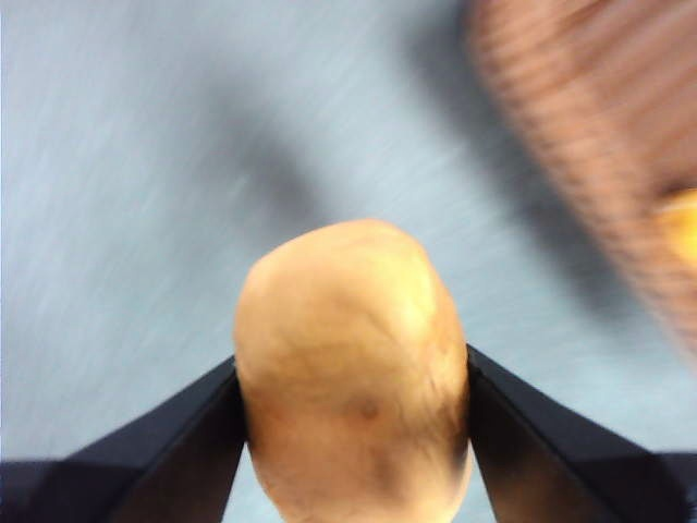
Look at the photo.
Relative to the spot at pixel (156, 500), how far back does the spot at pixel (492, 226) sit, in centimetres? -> 27.8cm
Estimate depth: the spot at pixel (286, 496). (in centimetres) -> 10.4cm
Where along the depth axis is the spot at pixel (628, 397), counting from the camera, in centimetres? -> 34.4cm
